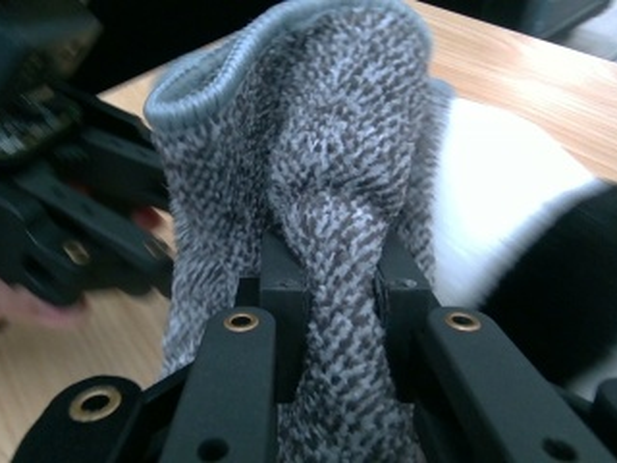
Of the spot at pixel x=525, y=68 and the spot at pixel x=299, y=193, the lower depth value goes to the spot at pixel x=299, y=193.
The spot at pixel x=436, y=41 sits 38 centimeters from the camera.
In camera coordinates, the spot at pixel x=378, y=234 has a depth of 8 centimeters.
